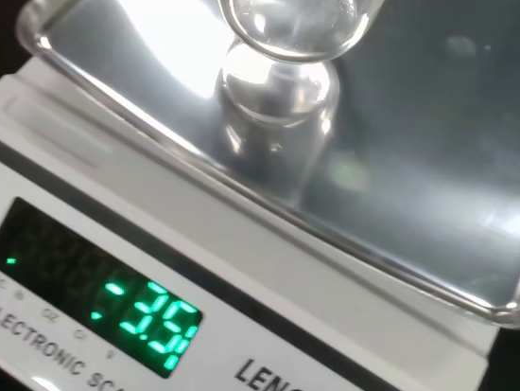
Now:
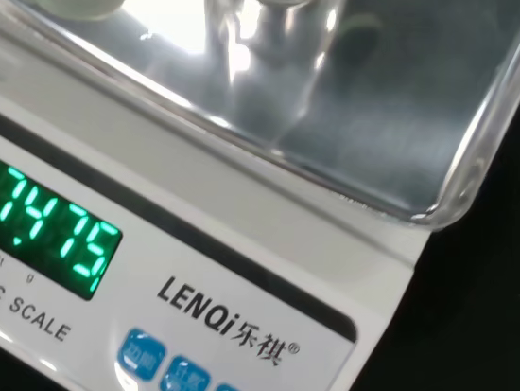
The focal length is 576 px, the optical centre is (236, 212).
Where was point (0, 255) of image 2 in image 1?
[83, 331]
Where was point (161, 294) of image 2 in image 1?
[238, 376]
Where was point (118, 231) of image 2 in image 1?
[197, 311]
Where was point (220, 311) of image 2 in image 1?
out of view
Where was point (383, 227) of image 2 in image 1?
[456, 317]
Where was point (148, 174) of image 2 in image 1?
[229, 258]
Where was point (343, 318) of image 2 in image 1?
out of view
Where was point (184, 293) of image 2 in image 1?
[262, 375]
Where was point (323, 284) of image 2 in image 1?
[400, 373]
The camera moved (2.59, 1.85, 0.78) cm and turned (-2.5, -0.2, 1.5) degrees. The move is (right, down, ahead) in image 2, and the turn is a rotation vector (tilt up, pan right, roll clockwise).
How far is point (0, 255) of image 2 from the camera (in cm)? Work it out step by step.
Same point in image 1: (83, 331)
Lens distortion: small
With the camera's turn undone = (83, 331) rotated by (2.5, 0.2, -1.5) degrees = (89, 309)
Parallax in x = 89 − 0 = 89 px
Pixels from centre = 89 − 236 = -147 px
Depth = (focal length × move right − pixels from centre × move ahead) ÷ parallax = (576 × 2.59 − (-147) × 0.78) ÷ 89 = (1491.84 − (-114.66)) ÷ 89 = 1606.5 ÷ 89 = 18.1 cm
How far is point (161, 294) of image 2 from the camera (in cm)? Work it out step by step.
Same point in image 1: (238, 376)
Lens distortion: small
With the camera's turn undone = (238, 376) rotated by (2.5, 0.2, -1.5) degrees = (244, 349)
Parallax in x = 244 − 161 = 83 px
Pixels from centre = 244 − 236 = 8 px
Depth = (focal length × move right − pixels from centre × move ahead) ÷ parallax = (576 × 2.59 − 8 × 0.78) ÷ 83 = (1491.84 − 6.24) ÷ 83 = 1485.6 ÷ 83 = 17.9 cm
